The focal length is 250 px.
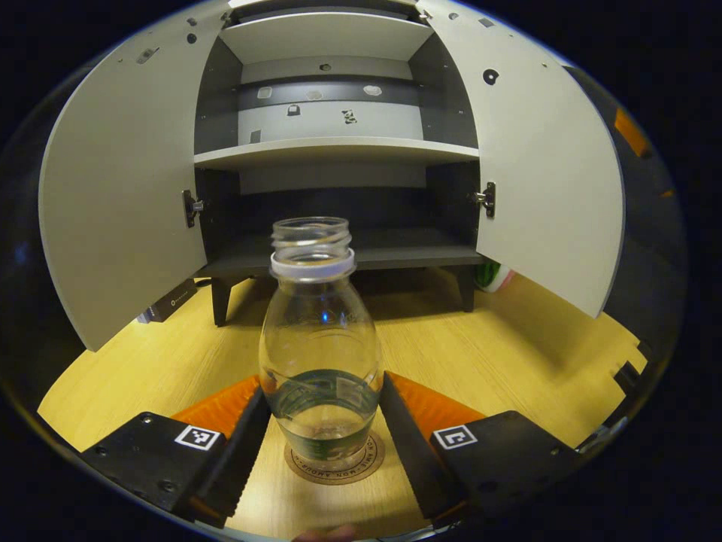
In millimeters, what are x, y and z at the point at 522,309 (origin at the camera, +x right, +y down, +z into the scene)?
(354, 89, 431)

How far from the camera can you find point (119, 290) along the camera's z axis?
134mm

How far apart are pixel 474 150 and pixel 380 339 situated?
0.38 meters

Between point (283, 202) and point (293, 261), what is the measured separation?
48.9 cm

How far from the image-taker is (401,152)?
0.34 meters

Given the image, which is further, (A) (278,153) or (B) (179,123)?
(A) (278,153)

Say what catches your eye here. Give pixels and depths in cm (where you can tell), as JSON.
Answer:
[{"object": "table", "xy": [508, 361], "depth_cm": 29.2}, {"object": "cabinet", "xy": [335, 150], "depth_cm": 32.5}, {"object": "bottle", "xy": [320, 346], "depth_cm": 9.0}, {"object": "coaster", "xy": [336, 477]}]

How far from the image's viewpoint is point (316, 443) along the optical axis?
95mm

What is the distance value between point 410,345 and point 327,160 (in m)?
0.41

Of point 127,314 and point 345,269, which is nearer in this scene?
point 345,269

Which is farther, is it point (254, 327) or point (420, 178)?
point (420, 178)

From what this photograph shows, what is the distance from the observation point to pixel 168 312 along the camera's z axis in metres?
0.38

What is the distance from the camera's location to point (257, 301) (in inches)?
18.17

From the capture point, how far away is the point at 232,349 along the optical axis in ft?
1.04

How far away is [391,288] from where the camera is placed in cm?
52.2

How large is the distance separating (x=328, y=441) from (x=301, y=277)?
0.328 feet

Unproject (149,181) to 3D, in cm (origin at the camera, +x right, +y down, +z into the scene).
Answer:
(-22.6, -11.7, 16.8)

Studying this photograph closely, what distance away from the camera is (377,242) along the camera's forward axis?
432 mm
